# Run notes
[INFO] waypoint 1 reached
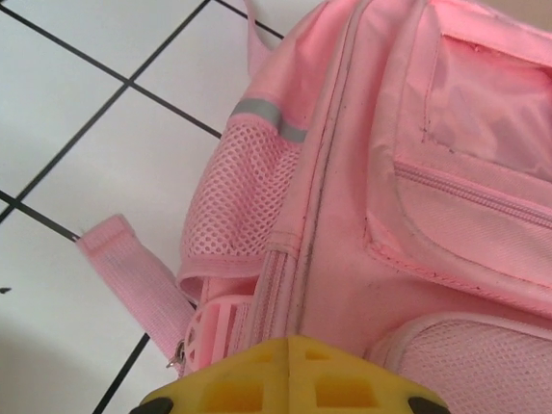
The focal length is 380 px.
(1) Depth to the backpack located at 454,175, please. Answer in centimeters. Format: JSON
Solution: {"result_cm": 14.5}
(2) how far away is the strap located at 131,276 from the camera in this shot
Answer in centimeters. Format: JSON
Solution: {"result_cm": 20.3}
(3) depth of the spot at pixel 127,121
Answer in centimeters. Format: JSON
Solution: {"result_cm": 23.8}
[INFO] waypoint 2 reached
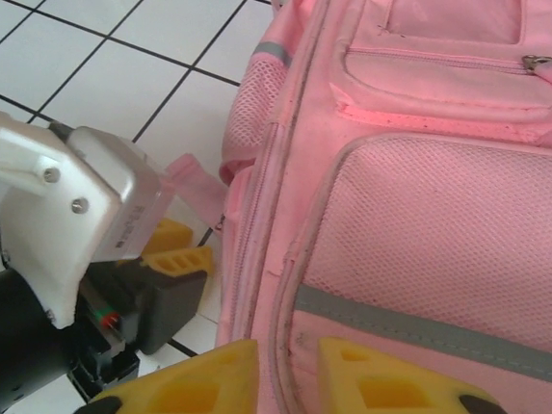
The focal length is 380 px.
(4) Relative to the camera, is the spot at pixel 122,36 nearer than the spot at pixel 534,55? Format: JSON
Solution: {"result": false}
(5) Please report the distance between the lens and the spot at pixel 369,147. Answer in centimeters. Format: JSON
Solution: {"result_cm": 16.1}
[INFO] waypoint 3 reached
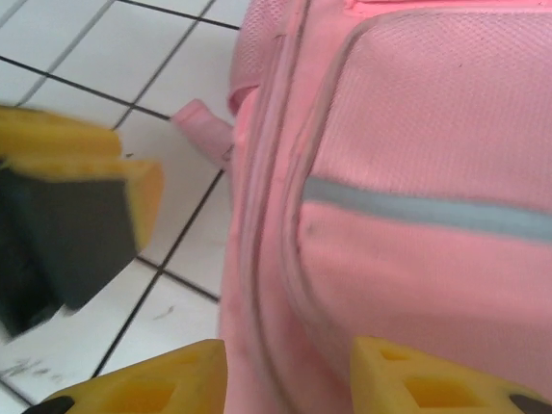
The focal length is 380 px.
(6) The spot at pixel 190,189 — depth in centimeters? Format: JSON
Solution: {"result_cm": 25.9}
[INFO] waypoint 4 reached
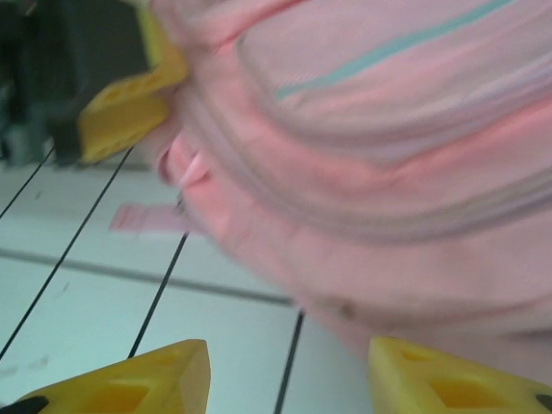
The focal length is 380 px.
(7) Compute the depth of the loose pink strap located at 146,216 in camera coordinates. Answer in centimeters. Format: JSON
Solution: {"result_cm": 30.1}
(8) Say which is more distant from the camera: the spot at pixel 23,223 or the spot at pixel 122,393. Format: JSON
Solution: {"result": "spot at pixel 23,223"}
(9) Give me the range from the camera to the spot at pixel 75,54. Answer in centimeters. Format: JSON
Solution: {"result_cm": 16.9}
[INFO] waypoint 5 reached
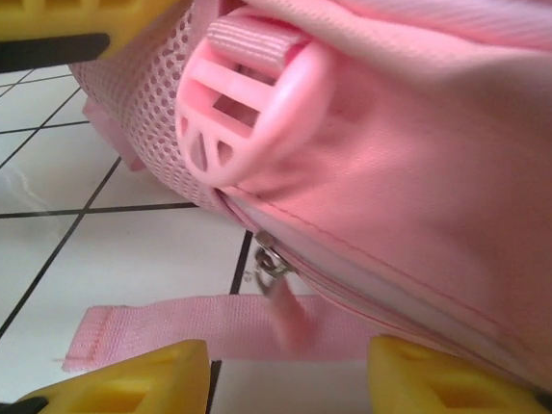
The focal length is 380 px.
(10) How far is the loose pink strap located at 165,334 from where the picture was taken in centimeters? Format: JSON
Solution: {"result_cm": 14.0}
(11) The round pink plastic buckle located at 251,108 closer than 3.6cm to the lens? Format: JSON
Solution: {"result": false}
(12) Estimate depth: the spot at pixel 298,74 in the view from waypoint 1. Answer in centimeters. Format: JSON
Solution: {"result_cm": 20.0}
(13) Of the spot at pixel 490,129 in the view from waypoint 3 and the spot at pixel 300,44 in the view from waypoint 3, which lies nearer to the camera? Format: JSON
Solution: {"result": "spot at pixel 490,129 in the view from waypoint 3"}
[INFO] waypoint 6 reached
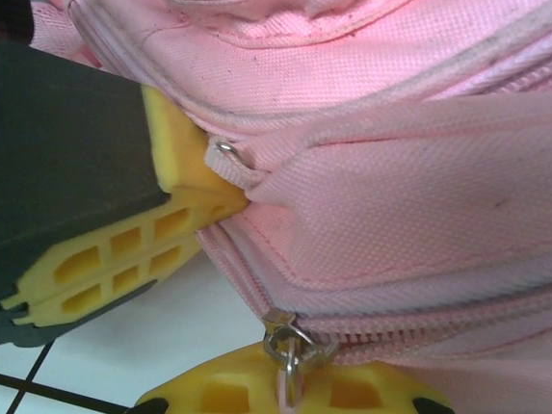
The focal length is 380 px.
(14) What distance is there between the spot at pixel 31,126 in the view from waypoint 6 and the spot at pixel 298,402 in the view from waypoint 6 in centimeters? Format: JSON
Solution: {"result_cm": 7.2}
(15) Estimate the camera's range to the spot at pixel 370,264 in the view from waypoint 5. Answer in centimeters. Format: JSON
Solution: {"result_cm": 7.8}
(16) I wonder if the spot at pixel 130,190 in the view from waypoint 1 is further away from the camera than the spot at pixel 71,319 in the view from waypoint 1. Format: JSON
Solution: {"result": true}
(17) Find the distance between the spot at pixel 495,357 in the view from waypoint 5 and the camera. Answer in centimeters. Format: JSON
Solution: {"result_cm": 6.8}
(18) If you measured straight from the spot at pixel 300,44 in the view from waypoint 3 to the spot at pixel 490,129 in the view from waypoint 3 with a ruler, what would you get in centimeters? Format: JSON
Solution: {"result_cm": 10.0}
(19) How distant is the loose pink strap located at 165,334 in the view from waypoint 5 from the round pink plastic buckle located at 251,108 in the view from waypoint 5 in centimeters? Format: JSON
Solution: {"result_cm": 10.1}
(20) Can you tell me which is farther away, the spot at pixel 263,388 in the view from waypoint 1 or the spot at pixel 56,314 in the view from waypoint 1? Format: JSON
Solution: {"result": "spot at pixel 56,314 in the view from waypoint 1"}
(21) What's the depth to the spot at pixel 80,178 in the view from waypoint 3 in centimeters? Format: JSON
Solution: {"result_cm": 13.4}
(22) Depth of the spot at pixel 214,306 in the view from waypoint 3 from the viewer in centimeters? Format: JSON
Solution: {"result_cm": 22.2}
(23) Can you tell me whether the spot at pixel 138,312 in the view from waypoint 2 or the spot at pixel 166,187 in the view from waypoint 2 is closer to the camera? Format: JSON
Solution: {"result": "spot at pixel 166,187 in the view from waypoint 2"}
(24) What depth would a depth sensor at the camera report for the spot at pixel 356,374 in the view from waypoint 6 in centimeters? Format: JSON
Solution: {"result_cm": 7.0}
